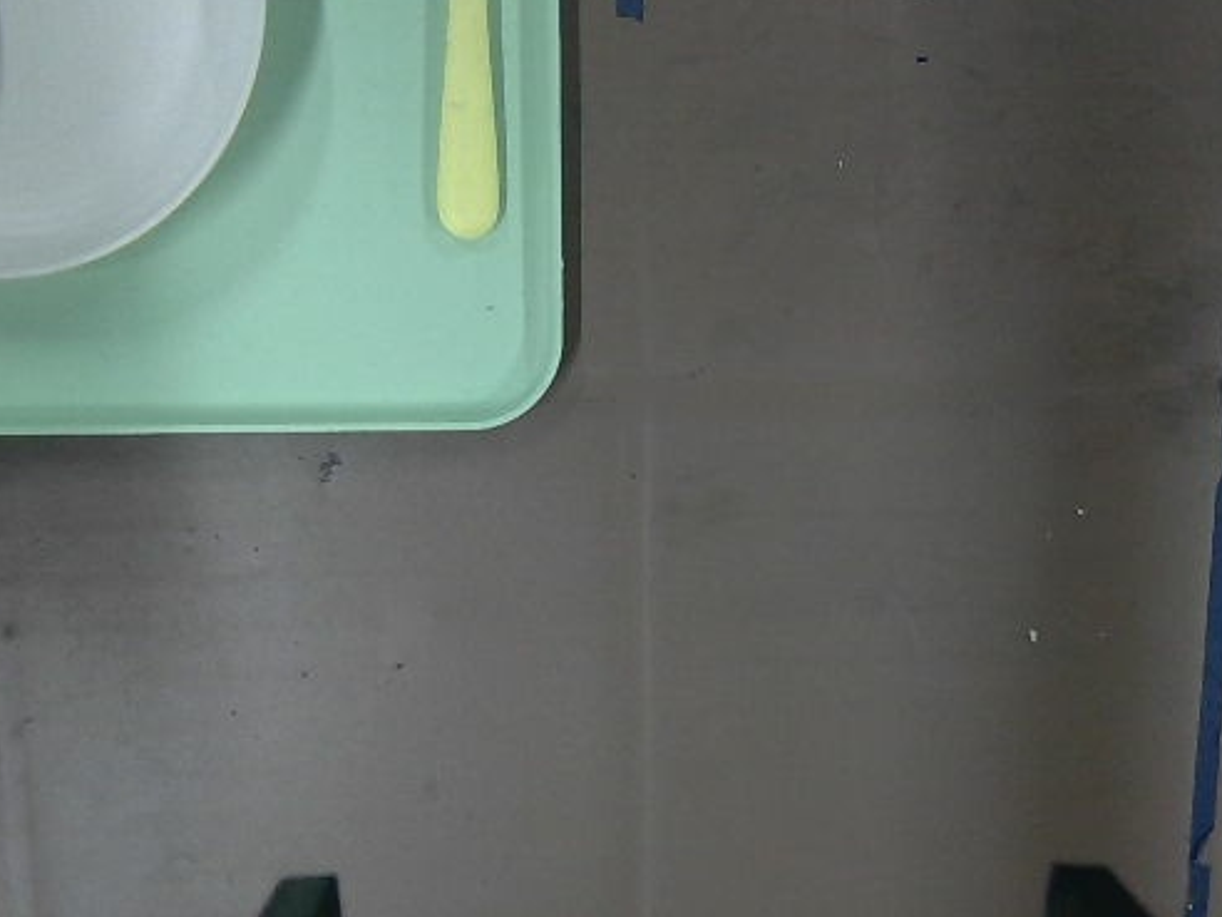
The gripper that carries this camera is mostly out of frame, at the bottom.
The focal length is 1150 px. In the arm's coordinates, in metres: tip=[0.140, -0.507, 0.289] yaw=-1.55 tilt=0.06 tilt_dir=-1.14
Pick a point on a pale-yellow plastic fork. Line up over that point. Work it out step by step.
Pale-yellow plastic fork: pixel (483, 190)
Spot straight below the gripper: (600, 574)
Error right in the picture ≈ -0.040 m
Error up in the picture ≈ 0.145 m
Picture right, in the arm's axes = (cos(yaw), sin(yaw)) = (cos(-1.55), sin(-1.55)) = (0.021, -1.000)
Picture up, in the arm's axes = (-sin(yaw), cos(yaw)) = (1.000, 0.021)
Move = error right * picture right + error up * picture up = -0.040 * (0.021, -1.000) + 0.145 * (1.000, 0.021) = (0.144, 0.043) m
Target = tip + move = (0.140, -0.507) + (0.144, 0.043) = (0.284, -0.464) m
Length of the move = sqrt(0.144^2 + 0.043^2) = 0.150 m
Lined up before moving (within 0.02 m)? 0.150 >= 0.02, so no
